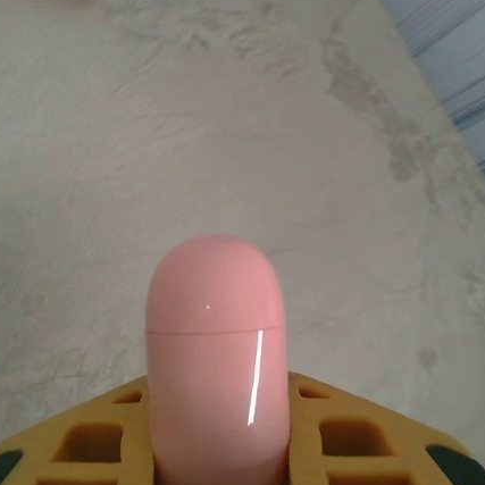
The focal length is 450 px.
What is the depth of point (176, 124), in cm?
23.7
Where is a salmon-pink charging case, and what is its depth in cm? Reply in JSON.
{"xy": [216, 319], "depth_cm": 6.0}
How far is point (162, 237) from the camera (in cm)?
20.3
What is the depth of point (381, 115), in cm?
40.7
